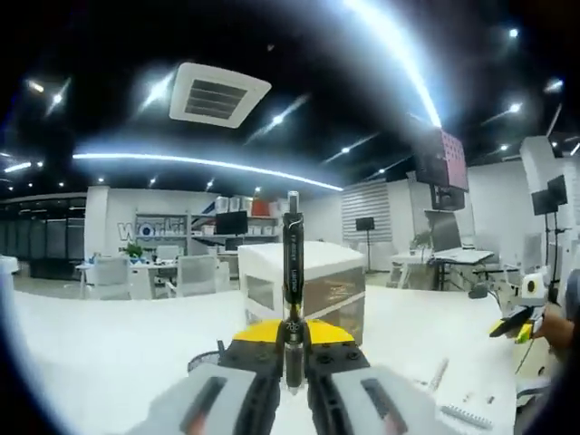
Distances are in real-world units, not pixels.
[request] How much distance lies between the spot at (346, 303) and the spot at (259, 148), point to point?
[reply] Approx. 3.45 meters
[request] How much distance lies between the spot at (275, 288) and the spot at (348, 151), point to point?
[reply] Approx. 3.84 meters
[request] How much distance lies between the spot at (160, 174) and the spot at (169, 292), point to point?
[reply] Approx. 3.35 meters
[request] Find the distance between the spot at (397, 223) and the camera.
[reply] Approx. 4.58 meters
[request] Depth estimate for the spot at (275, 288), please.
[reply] Approx. 0.27 meters
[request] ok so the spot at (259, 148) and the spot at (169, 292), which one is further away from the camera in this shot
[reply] The spot at (259, 148)
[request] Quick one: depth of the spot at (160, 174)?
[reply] Approx. 3.64 meters
